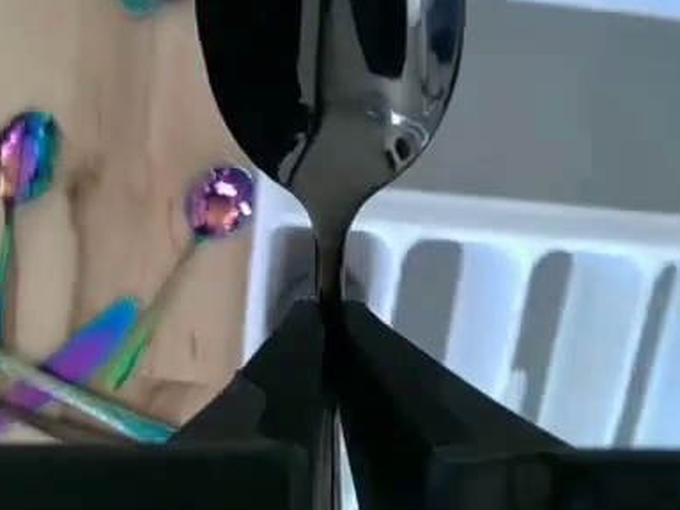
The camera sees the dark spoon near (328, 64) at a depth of 9.7 cm.
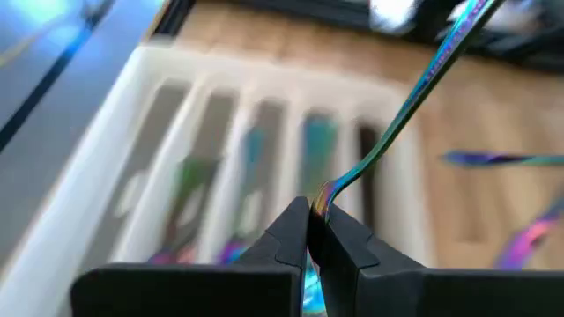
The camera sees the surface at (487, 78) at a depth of 40.8 cm.
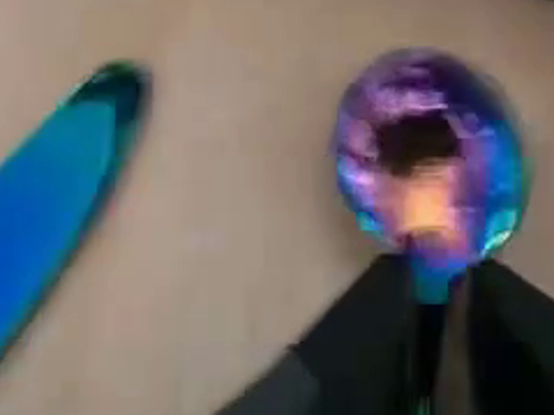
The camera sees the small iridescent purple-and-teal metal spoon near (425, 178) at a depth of 10.8 cm.
